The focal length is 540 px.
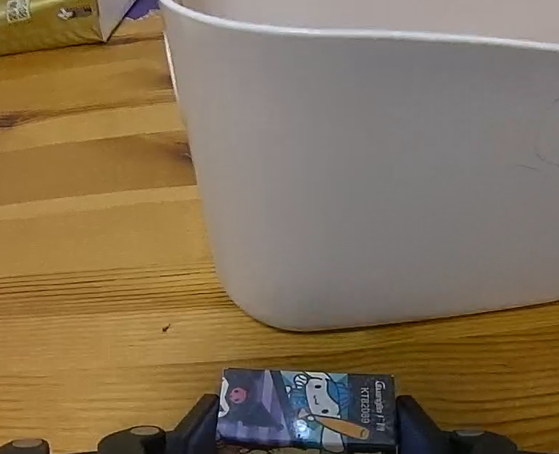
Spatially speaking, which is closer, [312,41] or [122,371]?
[312,41]

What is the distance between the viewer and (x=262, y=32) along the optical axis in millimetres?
100

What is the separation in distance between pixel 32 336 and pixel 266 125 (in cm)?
13.3

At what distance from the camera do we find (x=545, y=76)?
0.104 m

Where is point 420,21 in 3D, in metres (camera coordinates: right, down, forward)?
(0.082, -0.123, 0.297)

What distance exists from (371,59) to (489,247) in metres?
0.076

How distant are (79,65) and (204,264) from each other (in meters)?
0.217

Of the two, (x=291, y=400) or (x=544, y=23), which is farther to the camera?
(x=544, y=23)

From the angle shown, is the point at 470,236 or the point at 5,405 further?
the point at 5,405

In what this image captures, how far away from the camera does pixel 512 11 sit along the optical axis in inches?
11.67

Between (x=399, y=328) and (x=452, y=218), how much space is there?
0.064 metres

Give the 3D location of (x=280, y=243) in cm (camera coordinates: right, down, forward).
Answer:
(0.0, 0.4, 14.6)

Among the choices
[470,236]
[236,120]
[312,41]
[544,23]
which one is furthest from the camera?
[544,23]

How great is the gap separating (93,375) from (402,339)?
11.1 centimetres

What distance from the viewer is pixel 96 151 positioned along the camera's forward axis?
10.77 inches

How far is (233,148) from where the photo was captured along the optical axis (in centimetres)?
12.7

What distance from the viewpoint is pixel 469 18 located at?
0.298 m

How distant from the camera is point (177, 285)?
0.681 ft

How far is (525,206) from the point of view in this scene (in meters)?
0.137

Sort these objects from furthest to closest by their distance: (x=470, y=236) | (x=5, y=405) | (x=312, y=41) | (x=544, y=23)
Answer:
(x=544, y=23), (x=5, y=405), (x=470, y=236), (x=312, y=41)

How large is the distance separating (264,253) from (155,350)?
6.4 centimetres

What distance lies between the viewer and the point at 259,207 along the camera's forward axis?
138 mm

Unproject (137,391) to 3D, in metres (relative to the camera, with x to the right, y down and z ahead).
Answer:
(-0.049, 0.055, 0.174)
